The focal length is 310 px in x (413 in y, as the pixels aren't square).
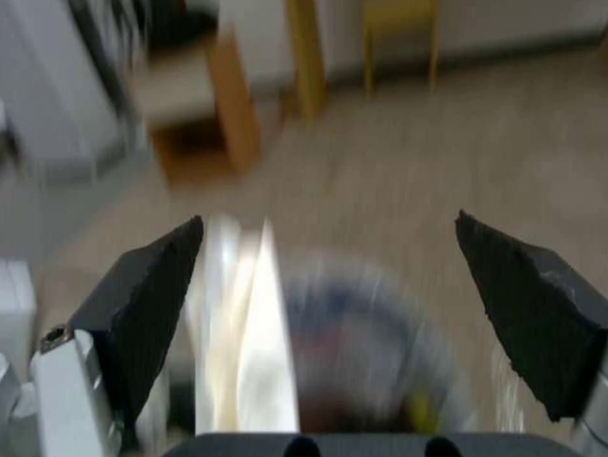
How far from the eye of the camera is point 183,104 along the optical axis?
4.304 ft

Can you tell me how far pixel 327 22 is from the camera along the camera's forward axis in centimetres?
187.3

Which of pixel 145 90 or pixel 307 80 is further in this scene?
pixel 307 80

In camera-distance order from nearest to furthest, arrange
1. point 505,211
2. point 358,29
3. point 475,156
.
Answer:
point 505,211
point 475,156
point 358,29

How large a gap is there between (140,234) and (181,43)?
65.9 cm

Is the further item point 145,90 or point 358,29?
point 358,29

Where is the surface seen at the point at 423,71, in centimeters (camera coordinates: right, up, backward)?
(69.3, 67.9, -180.0)

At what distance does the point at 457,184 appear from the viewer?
1103 millimetres

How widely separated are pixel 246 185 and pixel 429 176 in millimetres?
818

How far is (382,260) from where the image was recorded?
3.115 feet

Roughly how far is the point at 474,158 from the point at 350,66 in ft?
3.272

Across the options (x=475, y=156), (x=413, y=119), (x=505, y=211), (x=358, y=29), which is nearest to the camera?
(x=505, y=211)

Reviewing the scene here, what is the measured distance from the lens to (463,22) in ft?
5.396

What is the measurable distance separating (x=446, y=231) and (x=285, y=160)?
0.856m

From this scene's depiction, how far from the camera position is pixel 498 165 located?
43.64 inches

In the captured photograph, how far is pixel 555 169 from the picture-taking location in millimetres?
1021

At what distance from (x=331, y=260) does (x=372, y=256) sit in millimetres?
128

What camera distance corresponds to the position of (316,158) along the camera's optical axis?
1504 mm

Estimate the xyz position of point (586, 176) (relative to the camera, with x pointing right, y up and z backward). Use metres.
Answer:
(0.880, 0.122, -0.964)

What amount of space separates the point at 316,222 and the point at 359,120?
2.303 feet

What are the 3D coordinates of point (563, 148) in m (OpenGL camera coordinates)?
(0.909, 0.209, -1.081)

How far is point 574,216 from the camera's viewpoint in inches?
34.18

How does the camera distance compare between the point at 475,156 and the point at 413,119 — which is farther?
the point at 413,119
